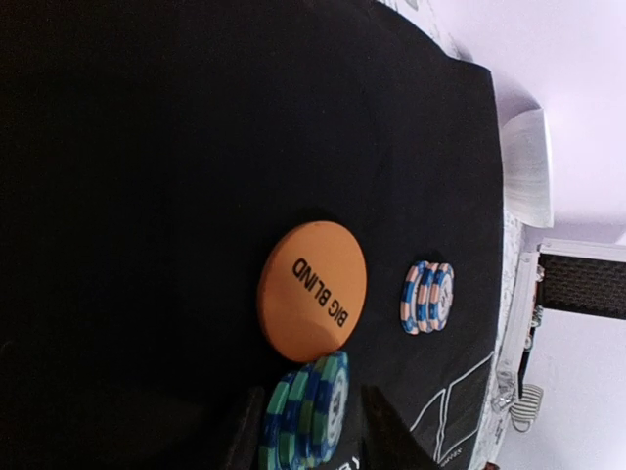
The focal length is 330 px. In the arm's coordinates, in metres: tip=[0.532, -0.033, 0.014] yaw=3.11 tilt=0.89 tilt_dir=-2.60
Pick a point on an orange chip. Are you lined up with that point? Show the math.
Orange chip: pixel (314, 278)
Going straight down, the gripper lands at: (310, 399)
Gap right in the picture ≈ 0.011 m
Gap up in the picture ≈ 0.036 m
Picture right, in the arm's axes = (cos(yaw), sin(yaw)) = (cos(3.11), sin(3.11)) = (-1.000, 0.032)
Picture up, in the arm's axes = (-sin(yaw), cos(yaw)) = (-0.032, -1.000)
Move = gap right * picture right + gap up * picture up = 0.011 * (-1.000, 0.032) + 0.036 * (-0.032, -1.000) = (-0.012, -0.036) m
New position = tip + move = (0.532, -0.033) + (-0.012, -0.036) = (0.520, -0.069) m
Length of the move = sqrt((-0.012)^2 + (-0.036)^2) = 0.038 m
Lined up (within 0.02 m)? 0.038 >= 0.02, so no
